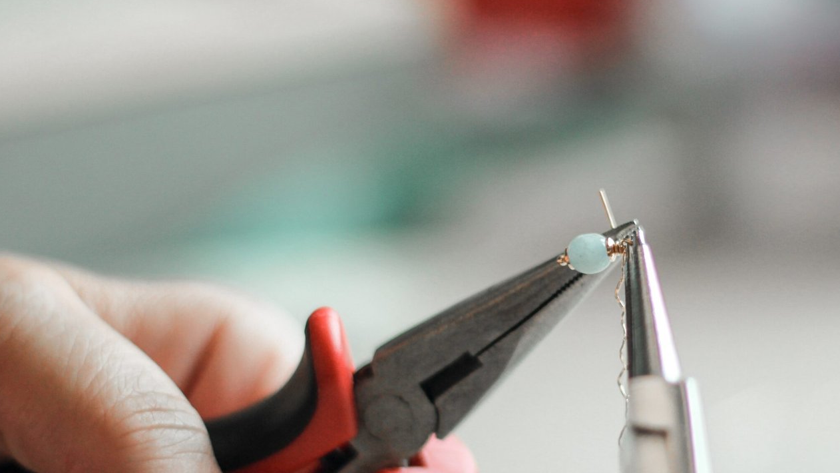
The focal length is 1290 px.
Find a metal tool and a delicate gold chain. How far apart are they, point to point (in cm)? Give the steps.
Metal tool: pixel (665, 446), depth ≈ 17.3 cm
Delicate gold chain: pixel (622, 346), depth ≈ 21.4 cm
Difference across the image ≈ 1.3 cm
Depth difference = 21.4 − 17.3 = 4.1 cm
Distance = √(difference across the image² + depth difference²) = √(1.3² + 4.1²) = 4.3 cm
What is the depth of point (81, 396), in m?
0.222
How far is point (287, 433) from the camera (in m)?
0.220
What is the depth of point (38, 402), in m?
0.227
